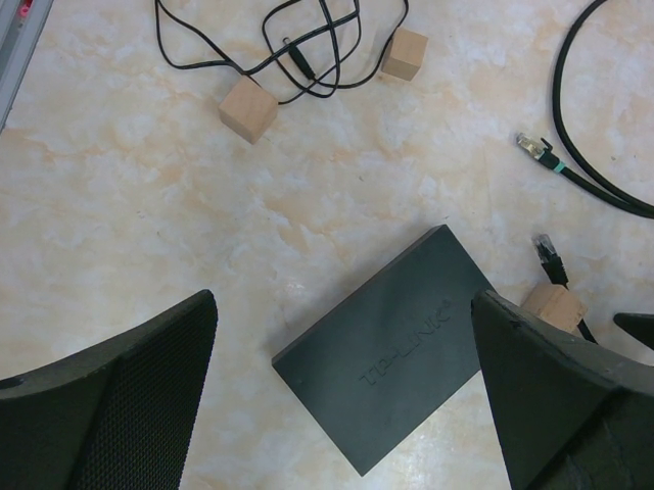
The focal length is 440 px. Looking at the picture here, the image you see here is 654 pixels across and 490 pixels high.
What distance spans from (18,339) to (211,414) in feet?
0.450

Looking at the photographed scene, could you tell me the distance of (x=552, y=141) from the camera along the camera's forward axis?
363 mm

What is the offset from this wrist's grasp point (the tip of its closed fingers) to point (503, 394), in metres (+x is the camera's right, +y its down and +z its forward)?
(0.042, 0.022, -0.031)

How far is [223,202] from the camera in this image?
325 mm

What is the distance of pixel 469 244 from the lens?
1.139ft

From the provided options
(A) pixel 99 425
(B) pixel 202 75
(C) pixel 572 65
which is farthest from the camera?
(C) pixel 572 65

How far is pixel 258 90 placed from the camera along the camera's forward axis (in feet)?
0.996

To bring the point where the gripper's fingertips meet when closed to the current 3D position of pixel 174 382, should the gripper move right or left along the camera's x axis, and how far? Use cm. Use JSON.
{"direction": "left", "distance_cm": 4.5}

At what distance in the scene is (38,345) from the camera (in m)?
0.302

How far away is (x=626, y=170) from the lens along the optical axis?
0.371m

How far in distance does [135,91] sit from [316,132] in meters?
0.133

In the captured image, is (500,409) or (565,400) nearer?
(565,400)

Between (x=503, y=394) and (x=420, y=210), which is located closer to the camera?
(x=503, y=394)

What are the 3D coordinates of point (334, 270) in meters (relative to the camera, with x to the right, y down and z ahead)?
(0.006, 0.019, 0.332)

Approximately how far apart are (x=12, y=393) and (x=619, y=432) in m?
0.094

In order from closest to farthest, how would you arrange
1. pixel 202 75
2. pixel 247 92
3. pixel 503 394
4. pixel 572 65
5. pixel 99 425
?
pixel 99 425, pixel 503 394, pixel 247 92, pixel 202 75, pixel 572 65

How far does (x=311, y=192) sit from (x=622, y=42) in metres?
0.314

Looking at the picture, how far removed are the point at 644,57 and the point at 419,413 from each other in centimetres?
37.0

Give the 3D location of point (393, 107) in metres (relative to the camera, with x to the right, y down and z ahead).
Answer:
(0.053, -0.109, 0.347)

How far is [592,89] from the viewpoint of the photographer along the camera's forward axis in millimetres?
372

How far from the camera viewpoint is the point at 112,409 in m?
0.084

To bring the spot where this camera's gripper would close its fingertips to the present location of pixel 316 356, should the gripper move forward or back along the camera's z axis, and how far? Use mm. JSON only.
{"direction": "forward", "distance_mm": 152}

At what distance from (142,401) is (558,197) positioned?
0.360 metres

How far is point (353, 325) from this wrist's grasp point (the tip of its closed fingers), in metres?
0.161

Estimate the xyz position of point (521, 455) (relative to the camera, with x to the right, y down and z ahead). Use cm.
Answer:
(4.8, 5.2, 10.6)

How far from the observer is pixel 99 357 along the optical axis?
9.1 centimetres

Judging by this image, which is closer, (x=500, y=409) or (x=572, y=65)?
(x=500, y=409)
